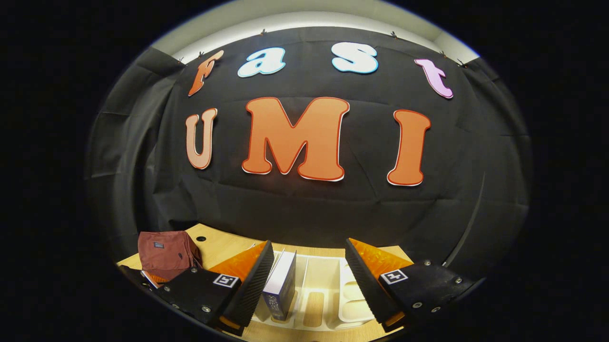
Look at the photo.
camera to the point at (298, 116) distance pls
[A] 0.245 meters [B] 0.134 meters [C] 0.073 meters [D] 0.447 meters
D
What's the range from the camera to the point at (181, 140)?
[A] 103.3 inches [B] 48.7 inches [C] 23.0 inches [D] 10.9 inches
C
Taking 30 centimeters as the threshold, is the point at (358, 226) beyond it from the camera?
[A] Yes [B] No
A
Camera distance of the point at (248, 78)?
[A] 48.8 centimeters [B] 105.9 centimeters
A
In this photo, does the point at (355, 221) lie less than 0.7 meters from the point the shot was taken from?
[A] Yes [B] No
A
